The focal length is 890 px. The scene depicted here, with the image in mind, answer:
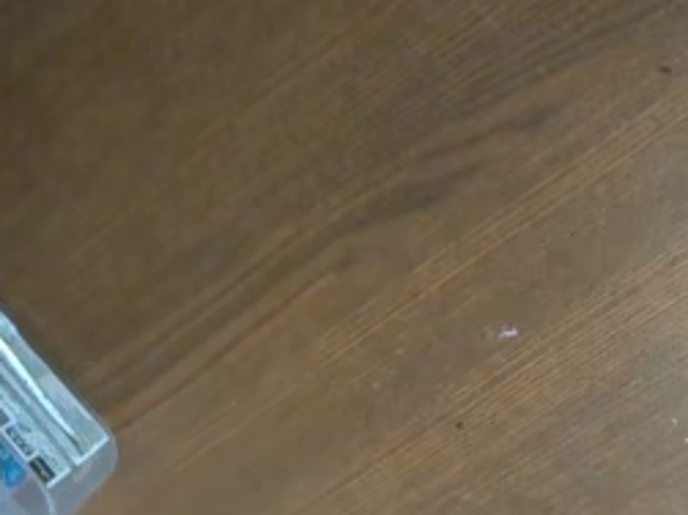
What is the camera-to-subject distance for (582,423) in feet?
1.156

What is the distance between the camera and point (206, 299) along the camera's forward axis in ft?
1.223

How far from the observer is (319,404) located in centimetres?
37.1

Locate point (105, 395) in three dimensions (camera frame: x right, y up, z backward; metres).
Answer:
(-0.097, -0.059, -0.387)

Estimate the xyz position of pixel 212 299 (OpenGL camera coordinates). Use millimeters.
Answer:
(-51, -18, -372)

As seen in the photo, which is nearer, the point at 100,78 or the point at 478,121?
the point at 478,121

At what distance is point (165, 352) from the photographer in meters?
0.379

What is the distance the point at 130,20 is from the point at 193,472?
0.182 metres

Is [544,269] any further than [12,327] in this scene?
No

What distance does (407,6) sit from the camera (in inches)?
13.49

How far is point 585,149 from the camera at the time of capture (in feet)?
1.108

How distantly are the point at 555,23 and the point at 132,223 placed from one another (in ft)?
0.596

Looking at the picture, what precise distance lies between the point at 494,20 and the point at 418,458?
177mm

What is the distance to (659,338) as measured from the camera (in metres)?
0.342

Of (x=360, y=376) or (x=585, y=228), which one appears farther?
(x=360, y=376)

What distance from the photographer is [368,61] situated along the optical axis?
0.348 meters

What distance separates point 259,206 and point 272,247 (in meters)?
0.017

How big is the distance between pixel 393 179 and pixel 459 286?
0.049 meters

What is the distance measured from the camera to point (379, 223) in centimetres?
35.6

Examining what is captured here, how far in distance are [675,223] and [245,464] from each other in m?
0.203

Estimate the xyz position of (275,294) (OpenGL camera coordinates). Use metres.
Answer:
(-0.026, -0.015, -0.367)
